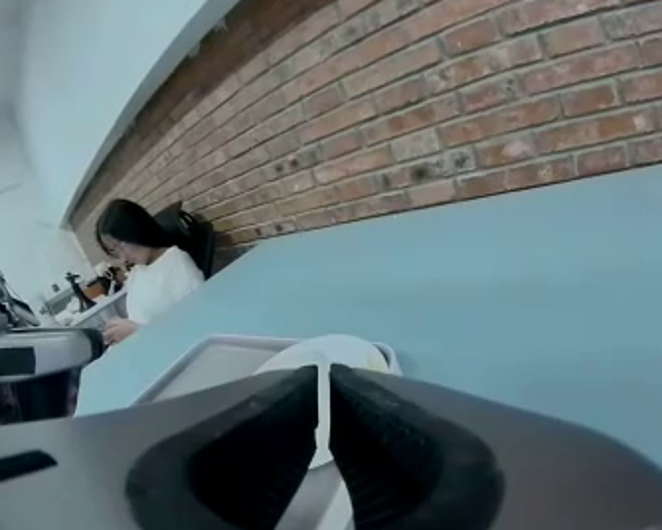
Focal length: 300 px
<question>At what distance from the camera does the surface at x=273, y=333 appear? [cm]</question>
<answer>The surface at x=273, y=333 sits about 46.2 cm away.</answer>
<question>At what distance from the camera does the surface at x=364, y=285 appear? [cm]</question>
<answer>The surface at x=364, y=285 sits about 48.7 cm away.</answer>
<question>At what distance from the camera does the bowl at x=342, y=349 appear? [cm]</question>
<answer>The bowl at x=342, y=349 sits about 31.0 cm away.</answer>
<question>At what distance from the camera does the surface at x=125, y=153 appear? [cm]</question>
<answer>The surface at x=125, y=153 sits about 133.9 cm away.</answer>
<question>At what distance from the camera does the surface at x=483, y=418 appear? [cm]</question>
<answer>The surface at x=483, y=418 sits about 7.1 cm away.</answer>
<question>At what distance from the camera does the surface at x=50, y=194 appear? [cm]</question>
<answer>The surface at x=50, y=194 sits about 218.9 cm away.</answer>
